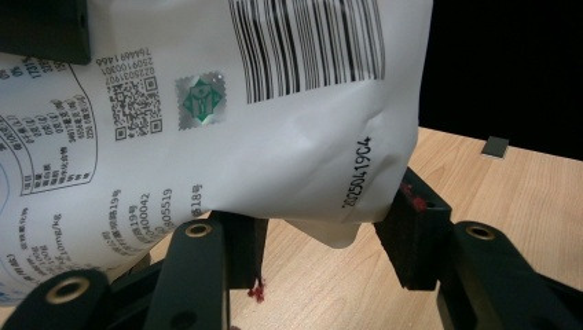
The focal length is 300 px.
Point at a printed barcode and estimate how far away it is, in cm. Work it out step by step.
Position in the image: (310, 40)
Opposite edges: (241, 51), (380, 26)
Apparent size = sqrt((380 - 241)^2 + (51 - 26)^2) = 141 px
Actual size: about 2.8 cm
Depth = focal length * actual size / apparent size = 300 * 2.8 / 141 = 6.0 cm
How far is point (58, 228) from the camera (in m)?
0.07
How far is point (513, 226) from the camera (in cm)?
23.6
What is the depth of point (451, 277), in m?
0.07
